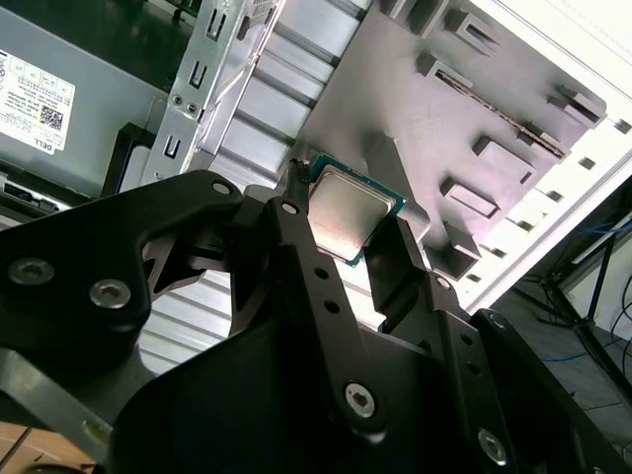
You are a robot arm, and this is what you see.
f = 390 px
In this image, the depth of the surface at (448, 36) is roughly 12 inches.
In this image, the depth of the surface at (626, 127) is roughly 14 inches.
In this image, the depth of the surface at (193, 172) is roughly 4 inches.
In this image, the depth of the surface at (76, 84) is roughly 7 inches.
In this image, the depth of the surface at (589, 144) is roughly 14 inches.
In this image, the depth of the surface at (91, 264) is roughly 3 inches.
